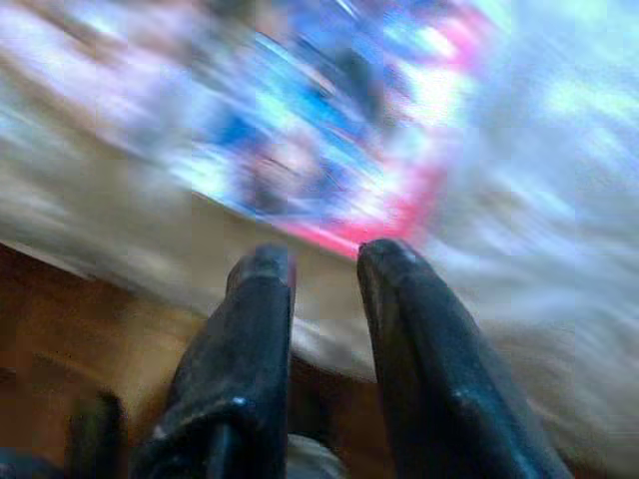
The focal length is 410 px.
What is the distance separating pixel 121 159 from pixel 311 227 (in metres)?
0.14

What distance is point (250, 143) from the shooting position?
0.835ft

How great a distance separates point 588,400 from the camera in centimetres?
28.4

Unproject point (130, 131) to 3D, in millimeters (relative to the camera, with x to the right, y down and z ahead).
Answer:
(-119, -68, 257)

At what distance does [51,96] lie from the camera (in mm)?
264

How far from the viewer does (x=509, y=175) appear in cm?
26.8

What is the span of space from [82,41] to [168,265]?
0.16 m

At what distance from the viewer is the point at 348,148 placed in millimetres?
258

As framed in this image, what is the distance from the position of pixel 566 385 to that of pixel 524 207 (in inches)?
5.23

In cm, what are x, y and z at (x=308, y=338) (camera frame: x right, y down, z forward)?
(-0.5, 7.2, 27.8)

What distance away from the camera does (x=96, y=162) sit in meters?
0.27

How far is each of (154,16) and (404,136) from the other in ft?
0.60

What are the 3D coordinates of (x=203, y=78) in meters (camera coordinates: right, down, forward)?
(-0.074, -0.104, 0.262)

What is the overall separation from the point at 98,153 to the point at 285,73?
13.6cm

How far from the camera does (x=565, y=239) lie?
0.26 metres

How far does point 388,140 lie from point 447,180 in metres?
0.05

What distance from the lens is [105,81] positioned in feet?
0.82

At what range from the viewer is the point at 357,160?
0.26 metres
